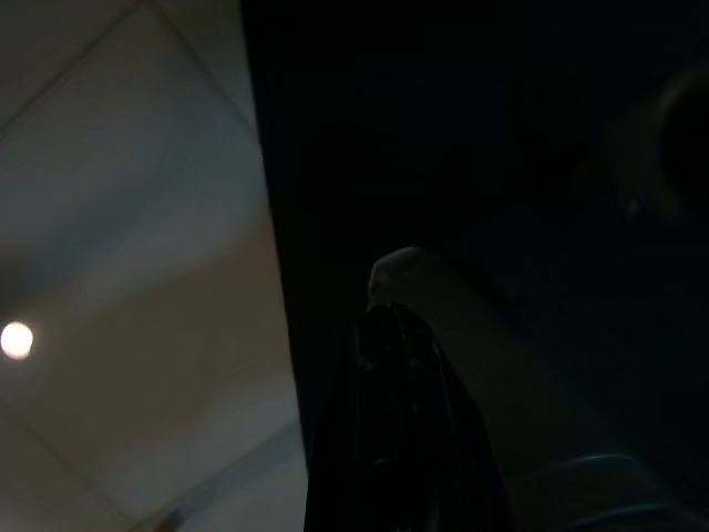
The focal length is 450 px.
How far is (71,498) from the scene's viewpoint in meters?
0.73

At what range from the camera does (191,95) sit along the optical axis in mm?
598

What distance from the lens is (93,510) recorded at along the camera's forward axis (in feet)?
2.45

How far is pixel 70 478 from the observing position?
2.382 feet

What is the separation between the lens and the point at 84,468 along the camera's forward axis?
28.34 inches

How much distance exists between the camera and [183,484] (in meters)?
0.74

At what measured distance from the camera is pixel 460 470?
69 millimetres
